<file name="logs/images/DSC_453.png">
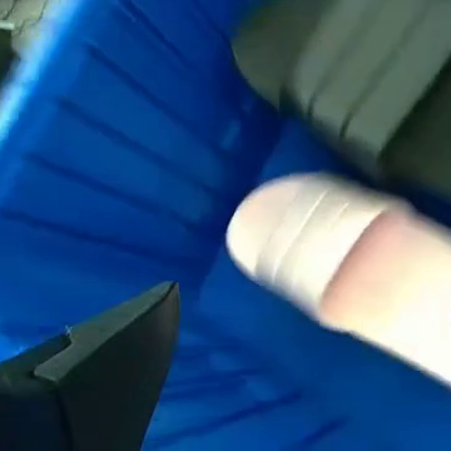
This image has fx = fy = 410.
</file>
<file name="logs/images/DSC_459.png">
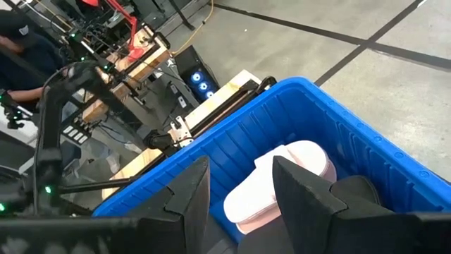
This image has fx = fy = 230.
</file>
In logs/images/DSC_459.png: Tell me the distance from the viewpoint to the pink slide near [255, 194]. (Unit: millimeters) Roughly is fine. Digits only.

492

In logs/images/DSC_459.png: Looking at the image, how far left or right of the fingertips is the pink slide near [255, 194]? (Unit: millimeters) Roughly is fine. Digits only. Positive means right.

56

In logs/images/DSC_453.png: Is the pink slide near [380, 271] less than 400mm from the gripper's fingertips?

yep

